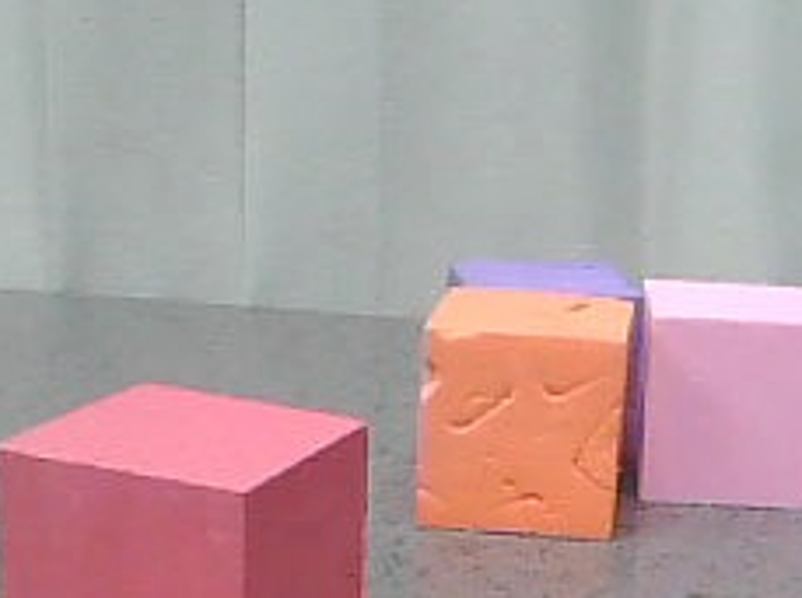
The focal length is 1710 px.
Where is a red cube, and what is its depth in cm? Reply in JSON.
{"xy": [183, 529], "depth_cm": 35.7}
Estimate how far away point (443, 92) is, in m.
0.763
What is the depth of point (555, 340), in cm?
49.8
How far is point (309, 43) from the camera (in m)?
0.757
